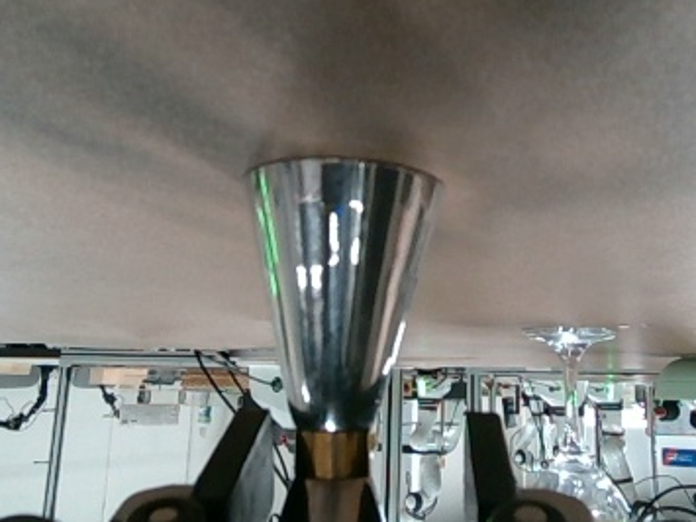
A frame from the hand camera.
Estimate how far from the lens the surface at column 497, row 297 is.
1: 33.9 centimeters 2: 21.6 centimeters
1: 33.9 centimeters
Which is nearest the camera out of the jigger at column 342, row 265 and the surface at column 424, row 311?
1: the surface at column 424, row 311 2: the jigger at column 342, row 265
2: the jigger at column 342, row 265
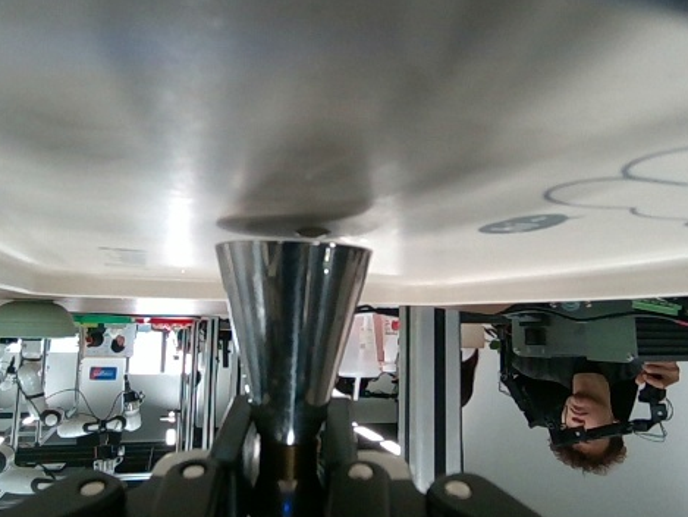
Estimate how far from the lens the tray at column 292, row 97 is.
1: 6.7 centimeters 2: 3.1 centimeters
1: 6.7 centimeters
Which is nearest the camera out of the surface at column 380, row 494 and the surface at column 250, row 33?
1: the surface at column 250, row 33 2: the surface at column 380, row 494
1: the surface at column 250, row 33
